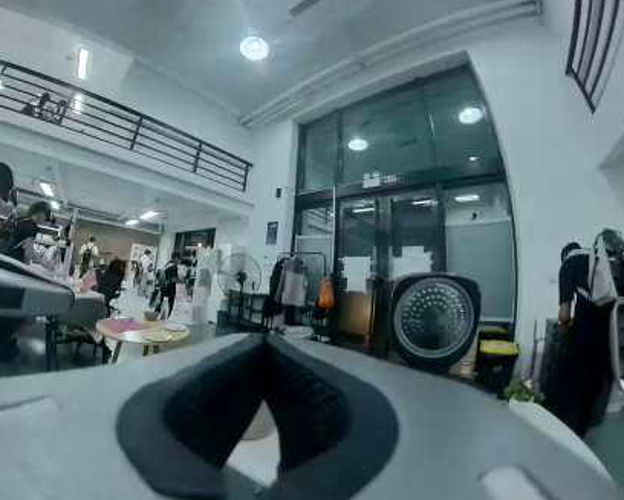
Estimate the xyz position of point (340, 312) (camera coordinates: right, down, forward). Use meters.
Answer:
(0.456, 0.989, 3.667)

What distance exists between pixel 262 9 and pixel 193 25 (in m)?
1.17

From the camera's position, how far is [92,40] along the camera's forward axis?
6.020 feet

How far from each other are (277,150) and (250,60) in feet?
6.16

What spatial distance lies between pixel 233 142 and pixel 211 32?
232.4 cm

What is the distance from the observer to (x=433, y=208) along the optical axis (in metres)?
3.04

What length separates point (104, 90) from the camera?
2598 millimetres

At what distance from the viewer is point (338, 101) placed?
12.806ft

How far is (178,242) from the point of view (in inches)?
255.51

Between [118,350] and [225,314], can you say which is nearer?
[118,350]

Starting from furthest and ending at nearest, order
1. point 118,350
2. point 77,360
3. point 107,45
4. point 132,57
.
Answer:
point 132,57 → point 107,45 → point 77,360 → point 118,350

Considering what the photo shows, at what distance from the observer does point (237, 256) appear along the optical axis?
4279 mm

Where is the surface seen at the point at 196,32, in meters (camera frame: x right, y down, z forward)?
(-1.755, -3.573, 2.487)

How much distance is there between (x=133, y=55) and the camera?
2485mm

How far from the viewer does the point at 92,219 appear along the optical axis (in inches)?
191.01

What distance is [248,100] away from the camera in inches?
169.91

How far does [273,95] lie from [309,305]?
4.31m

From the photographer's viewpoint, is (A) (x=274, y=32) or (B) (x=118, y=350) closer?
(B) (x=118, y=350)

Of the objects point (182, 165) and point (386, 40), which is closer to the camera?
point (386, 40)

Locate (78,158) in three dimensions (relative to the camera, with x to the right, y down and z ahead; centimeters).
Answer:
(-316.3, -120.5, 200.8)

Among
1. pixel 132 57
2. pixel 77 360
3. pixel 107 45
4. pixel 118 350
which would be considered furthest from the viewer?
pixel 132 57

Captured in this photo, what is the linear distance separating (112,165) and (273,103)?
3.28 metres

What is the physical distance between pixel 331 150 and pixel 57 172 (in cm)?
492.9
